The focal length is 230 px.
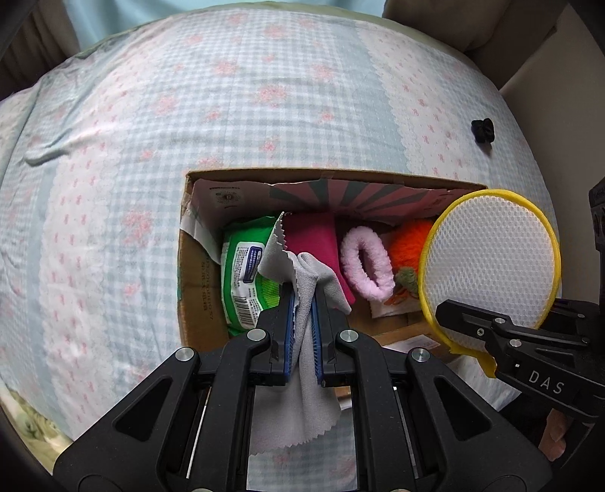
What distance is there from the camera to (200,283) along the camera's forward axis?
181 mm

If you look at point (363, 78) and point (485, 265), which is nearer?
point (485, 265)

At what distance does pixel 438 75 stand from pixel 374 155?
0.411m

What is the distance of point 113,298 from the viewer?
210 millimetres

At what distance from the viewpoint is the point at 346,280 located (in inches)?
9.33

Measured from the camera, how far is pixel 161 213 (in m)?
0.249

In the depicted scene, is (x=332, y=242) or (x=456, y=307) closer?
(x=456, y=307)

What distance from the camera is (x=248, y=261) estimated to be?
197 mm

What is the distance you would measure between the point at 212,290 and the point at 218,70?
0.364m

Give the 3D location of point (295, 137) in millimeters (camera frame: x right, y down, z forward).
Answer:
(-10, -134, 303)

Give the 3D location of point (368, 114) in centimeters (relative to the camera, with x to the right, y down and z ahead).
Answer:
(10.7, -19.6, 33.8)

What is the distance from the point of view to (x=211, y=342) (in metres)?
0.178

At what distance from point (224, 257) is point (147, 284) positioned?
11.2 centimetres

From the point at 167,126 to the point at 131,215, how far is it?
0.464 ft

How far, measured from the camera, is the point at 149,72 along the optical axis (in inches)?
11.88

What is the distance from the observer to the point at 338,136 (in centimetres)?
31.6

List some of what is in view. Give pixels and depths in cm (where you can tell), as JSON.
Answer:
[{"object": "grey cloth", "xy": [302, 378]}, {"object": "green wipes pack", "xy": [242, 273], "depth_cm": 19.7}, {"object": "pink fluffy ring", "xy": [365, 260]}, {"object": "blue-and-pink checked sheet", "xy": [113, 189], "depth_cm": 24.2}, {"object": "open cardboard box", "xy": [197, 302], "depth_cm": 16.8}]

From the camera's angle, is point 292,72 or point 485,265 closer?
point 485,265
